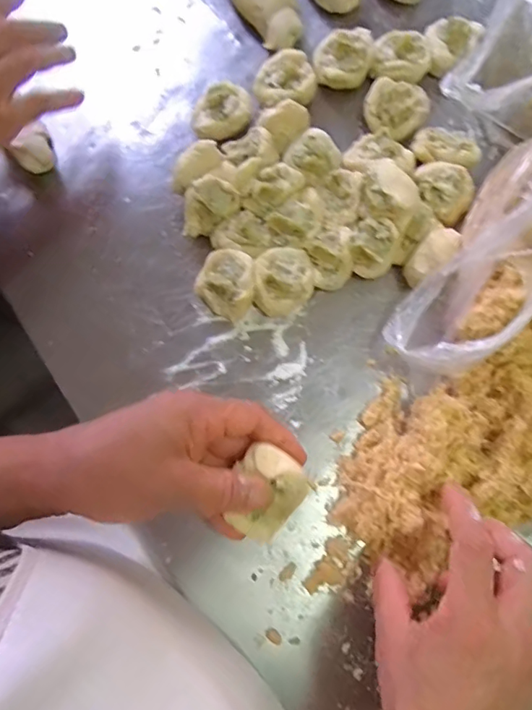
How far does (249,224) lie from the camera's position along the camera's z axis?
14.92 inches

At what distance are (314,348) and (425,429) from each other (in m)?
0.10

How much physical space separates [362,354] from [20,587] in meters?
0.27

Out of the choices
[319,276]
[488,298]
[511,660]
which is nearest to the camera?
[511,660]

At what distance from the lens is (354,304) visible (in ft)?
1.32

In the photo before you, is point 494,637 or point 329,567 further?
point 329,567

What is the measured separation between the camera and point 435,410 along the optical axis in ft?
1.11

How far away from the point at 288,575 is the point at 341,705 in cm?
9.0

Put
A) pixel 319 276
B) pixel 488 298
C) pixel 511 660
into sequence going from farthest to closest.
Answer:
1. pixel 319 276
2. pixel 488 298
3. pixel 511 660

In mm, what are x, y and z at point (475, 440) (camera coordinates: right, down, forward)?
(145, 59, 342)

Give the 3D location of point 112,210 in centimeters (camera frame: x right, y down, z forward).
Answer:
(-12.9, -12.2, 41.6)

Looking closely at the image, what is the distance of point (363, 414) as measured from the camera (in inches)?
14.86

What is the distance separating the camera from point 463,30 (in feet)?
1.36

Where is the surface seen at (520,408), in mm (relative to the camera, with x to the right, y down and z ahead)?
(168, 36, 328)

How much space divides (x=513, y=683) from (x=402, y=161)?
13.92 inches

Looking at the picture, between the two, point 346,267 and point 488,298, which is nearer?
point 488,298

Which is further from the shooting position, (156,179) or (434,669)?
(156,179)

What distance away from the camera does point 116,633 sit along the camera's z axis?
22.4 cm

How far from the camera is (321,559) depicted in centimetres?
35.4

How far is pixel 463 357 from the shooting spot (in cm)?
32.3

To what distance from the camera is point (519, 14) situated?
0.38 meters

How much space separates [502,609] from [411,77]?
0.40 m

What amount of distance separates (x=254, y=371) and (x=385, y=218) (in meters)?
0.15
